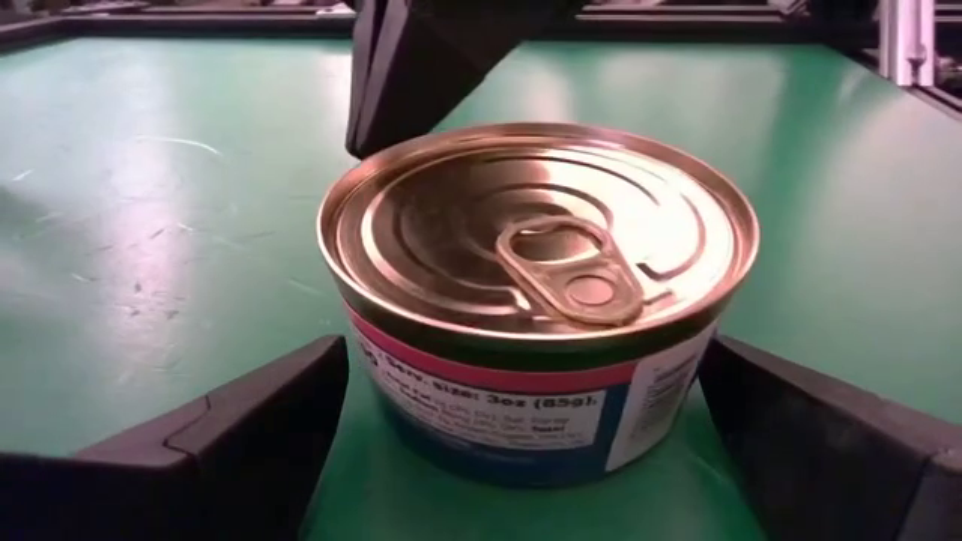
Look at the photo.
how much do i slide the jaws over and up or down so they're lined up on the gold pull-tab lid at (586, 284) It needs 0.3 inches to the right and 1.1 inches up.
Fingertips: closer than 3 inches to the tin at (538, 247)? yes
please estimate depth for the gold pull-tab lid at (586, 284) Somewhere near 3.1 inches.
